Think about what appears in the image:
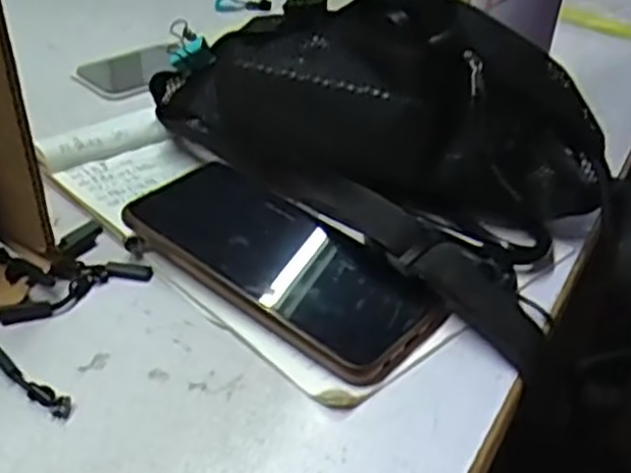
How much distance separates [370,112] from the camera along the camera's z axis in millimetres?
422

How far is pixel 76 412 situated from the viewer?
31.8 cm

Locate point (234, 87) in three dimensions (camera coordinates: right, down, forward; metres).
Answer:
(-0.048, -0.089, 0.457)

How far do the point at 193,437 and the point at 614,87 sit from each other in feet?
2.06

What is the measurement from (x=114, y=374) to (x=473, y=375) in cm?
16.3

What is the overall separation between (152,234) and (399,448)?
167mm

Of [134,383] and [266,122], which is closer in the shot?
[134,383]

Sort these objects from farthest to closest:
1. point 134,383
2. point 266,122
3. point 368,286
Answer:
point 266,122 → point 368,286 → point 134,383

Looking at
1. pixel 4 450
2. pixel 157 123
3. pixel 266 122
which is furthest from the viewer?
pixel 157 123

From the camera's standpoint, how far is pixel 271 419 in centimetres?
32.1

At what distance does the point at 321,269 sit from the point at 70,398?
133mm

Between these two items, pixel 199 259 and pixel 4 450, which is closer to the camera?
pixel 4 450

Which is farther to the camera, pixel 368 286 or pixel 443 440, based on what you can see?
pixel 368 286

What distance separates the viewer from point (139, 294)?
1.257ft

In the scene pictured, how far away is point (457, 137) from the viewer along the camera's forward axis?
41.9 centimetres

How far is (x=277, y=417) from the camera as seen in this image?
321 mm

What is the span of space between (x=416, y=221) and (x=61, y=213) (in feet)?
0.68

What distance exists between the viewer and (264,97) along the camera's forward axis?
1.459 ft

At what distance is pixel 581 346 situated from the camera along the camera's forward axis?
40.6 centimetres

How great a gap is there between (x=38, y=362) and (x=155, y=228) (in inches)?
3.62

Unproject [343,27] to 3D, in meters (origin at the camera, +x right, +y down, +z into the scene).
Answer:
(0.015, -0.115, 0.424)

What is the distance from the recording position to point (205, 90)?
474 millimetres

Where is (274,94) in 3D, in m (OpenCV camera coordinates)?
(-0.024, -0.082, 0.443)
